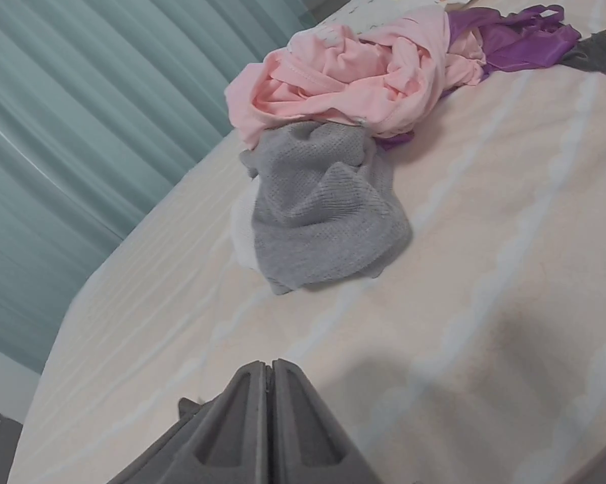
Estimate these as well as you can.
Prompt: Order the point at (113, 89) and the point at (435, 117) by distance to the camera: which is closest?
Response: the point at (435, 117)

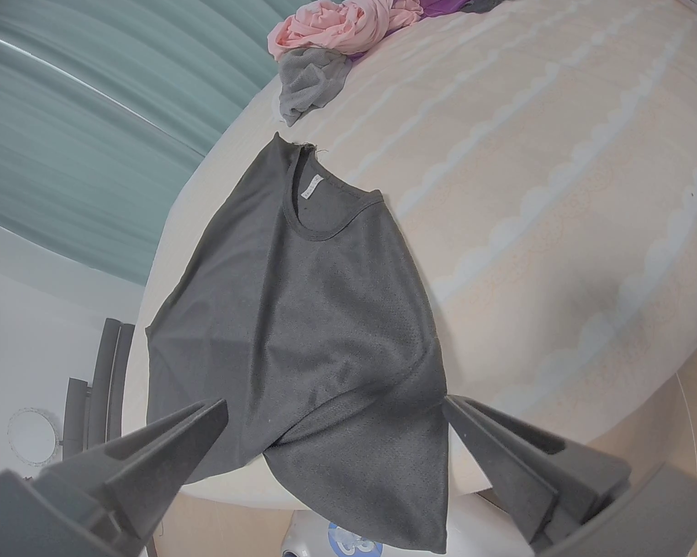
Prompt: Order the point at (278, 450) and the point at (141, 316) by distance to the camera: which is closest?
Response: the point at (278, 450)

